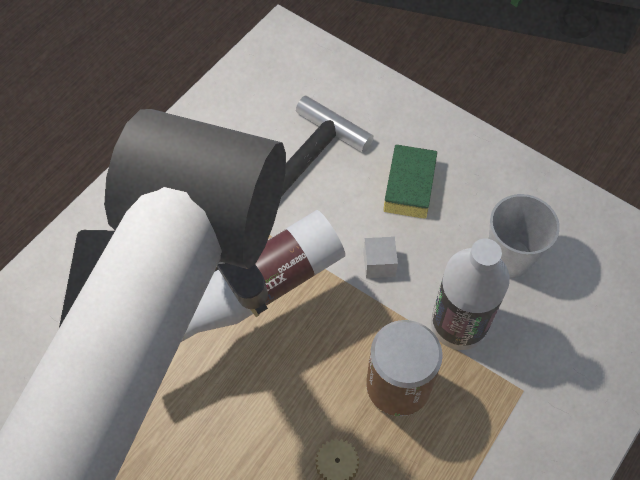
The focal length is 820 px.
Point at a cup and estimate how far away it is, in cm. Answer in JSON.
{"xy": [523, 231], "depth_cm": 100.1}
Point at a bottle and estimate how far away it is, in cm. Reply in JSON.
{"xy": [470, 295], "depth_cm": 83.6}
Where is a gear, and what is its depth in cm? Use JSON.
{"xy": [334, 456], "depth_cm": 87.6}
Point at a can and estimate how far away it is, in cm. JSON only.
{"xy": [403, 367], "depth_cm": 83.0}
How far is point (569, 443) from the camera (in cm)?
90.3
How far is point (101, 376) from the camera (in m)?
0.49
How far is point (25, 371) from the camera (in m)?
0.95
